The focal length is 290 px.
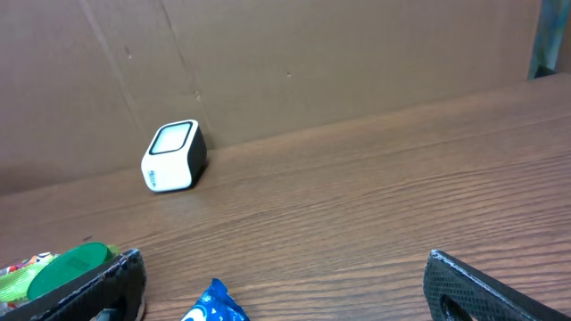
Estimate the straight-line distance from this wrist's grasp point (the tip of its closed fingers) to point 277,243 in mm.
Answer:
259

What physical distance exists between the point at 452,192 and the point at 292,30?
0.387 meters

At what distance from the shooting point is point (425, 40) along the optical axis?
544 millimetres

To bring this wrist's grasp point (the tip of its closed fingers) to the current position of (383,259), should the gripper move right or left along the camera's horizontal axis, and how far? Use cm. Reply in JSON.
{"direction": "right", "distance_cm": 10.1}

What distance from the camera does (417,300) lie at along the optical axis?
0.246m

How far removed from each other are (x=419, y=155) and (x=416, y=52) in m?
0.238

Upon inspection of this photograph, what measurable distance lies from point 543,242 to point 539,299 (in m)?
0.066

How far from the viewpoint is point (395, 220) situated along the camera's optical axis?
0.333 metres

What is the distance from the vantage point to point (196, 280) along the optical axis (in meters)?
0.324

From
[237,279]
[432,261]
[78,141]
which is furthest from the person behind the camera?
[78,141]

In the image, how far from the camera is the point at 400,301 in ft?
0.818

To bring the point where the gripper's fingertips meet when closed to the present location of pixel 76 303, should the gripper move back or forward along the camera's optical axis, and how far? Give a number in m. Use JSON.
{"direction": "back", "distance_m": 0.031}

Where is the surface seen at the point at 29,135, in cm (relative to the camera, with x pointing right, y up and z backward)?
(-56.5, 5.4, -63.9)

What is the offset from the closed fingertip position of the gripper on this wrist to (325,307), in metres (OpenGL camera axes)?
(0.039, -0.099, -0.166)

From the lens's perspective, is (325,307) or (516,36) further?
(516,36)

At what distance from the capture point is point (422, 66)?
566mm

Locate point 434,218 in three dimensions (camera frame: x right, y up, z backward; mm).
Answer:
(169, -66, -322)

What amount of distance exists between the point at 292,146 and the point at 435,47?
0.334 meters

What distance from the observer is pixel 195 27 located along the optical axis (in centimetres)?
53.6

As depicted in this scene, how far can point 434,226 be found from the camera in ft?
1.022

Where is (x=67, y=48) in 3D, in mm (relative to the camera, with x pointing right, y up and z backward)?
(-417, 214, -555)

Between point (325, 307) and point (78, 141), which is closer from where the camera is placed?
point (325, 307)

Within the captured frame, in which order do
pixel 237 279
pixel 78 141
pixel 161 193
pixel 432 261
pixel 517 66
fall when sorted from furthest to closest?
pixel 78 141 → pixel 517 66 → pixel 161 193 → pixel 237 279 → pixel 432 261

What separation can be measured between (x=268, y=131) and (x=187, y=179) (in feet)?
0.699

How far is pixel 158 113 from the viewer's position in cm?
61.4

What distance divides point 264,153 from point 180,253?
255mm

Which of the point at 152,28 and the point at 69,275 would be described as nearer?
the point at 69,275
